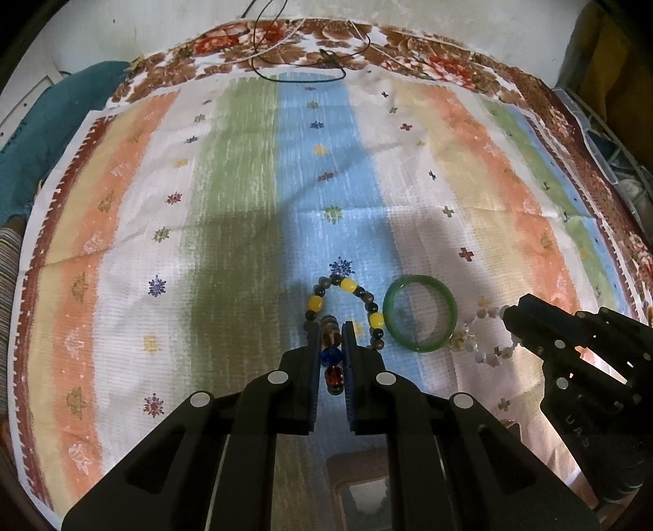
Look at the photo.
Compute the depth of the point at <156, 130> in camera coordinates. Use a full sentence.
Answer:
The point at <156, 130> appears at a camera distance of 12.1 inches.
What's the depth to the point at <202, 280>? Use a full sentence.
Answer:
From where the picture was taken, the point at <202, 280> is about 8.5 inches away.
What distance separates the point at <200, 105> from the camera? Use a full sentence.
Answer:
Looking through the camera, the point at <200, 105> is about 13.3 inches away.
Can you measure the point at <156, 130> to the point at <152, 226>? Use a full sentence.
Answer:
distance from the point at <156, 130> to the point at <152, 226> is roughly 8.9 inches
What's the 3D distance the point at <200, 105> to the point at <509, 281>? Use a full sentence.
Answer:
Between the point at <200, 105> and the point at <509, 281>, the distance is 21.7 inches.
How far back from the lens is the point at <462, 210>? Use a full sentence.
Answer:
As far as I can tell, the point at <462, 210> is 11.0 inches from the camera.
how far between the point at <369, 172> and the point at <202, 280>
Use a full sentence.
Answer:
The direct distance between the point at <369, 172> and the point at <202, 280> works out to 8.8 inches.
